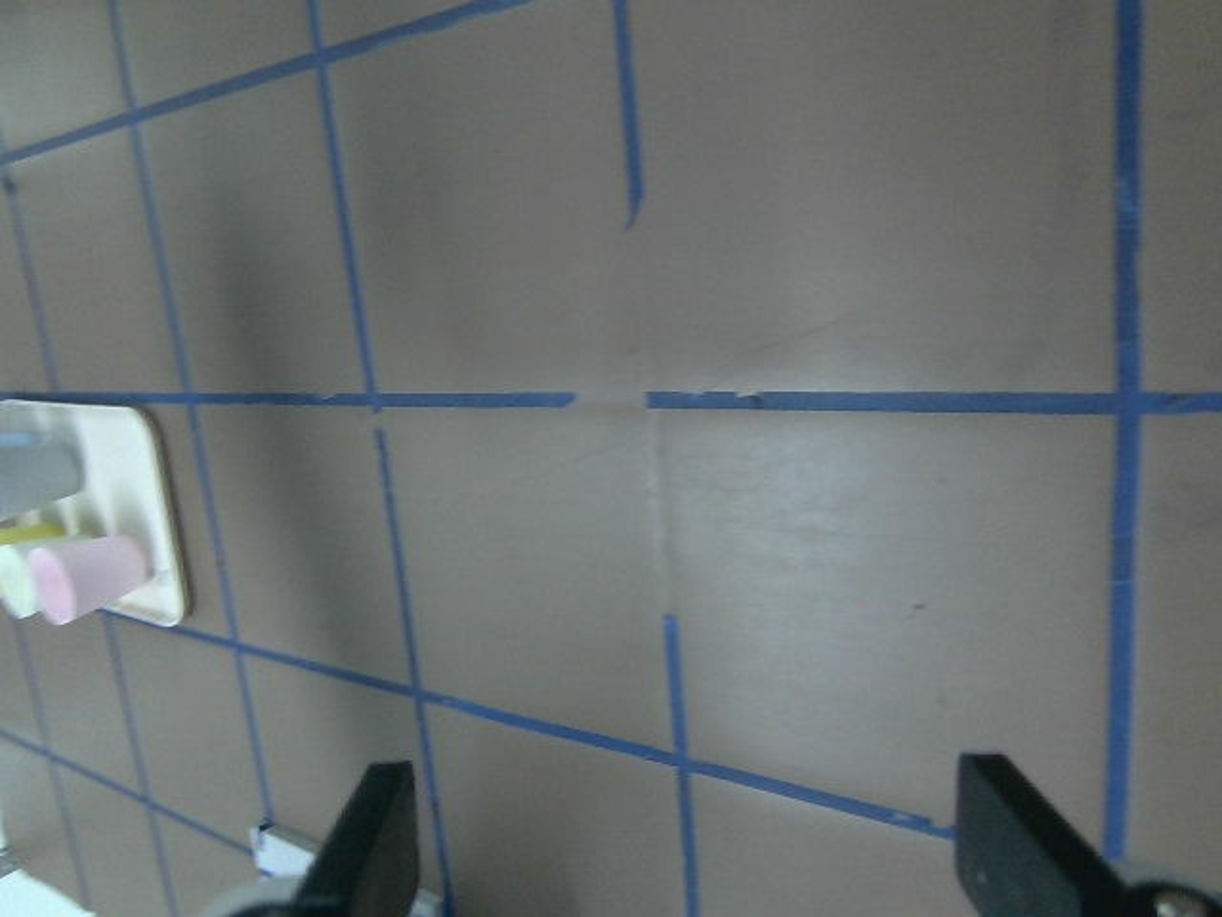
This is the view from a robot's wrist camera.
**What width must the gripper clear to close on the cup at pixel [86, 574], in millimeters? No need to be exact. Answer in JSON.**
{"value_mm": 65}

